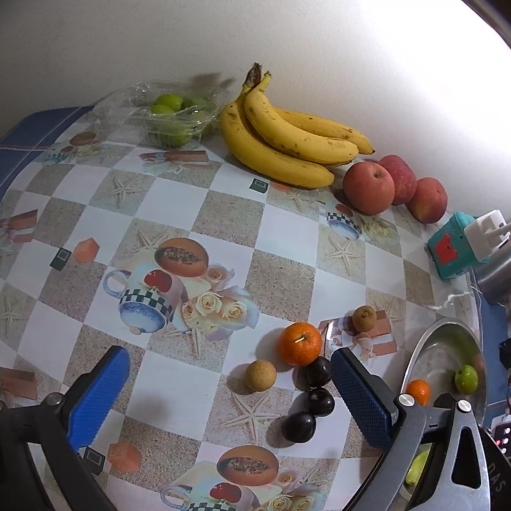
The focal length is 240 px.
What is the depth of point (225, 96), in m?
0.312
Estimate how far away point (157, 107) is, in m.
0.296
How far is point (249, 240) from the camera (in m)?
0.245
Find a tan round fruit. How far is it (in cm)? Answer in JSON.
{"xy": [260, 375], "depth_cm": 17.4}
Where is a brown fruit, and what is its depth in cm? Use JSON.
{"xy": [364, 317], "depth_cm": 20.2}
